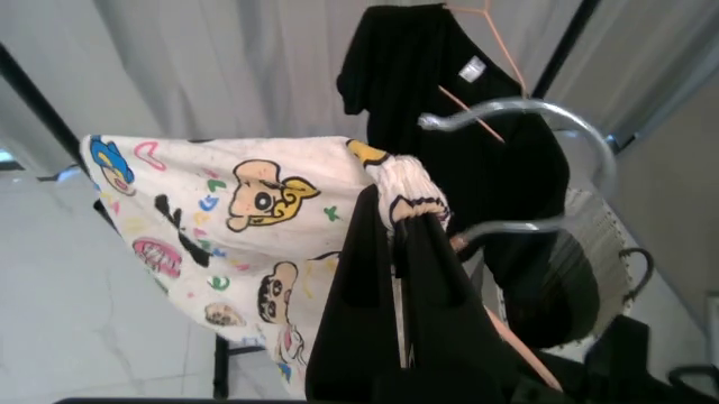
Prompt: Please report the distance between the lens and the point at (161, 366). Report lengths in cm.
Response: Roughly 111.2 cm.

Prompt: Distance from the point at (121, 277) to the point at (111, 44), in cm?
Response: Roughly 77.6 cm.

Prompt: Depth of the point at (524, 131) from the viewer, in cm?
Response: Roughly 44.3 cm.

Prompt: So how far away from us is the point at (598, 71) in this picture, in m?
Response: Roughly 1.517 m.

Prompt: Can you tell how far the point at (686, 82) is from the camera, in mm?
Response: Roughly 1333 mm.

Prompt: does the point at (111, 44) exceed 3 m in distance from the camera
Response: No.

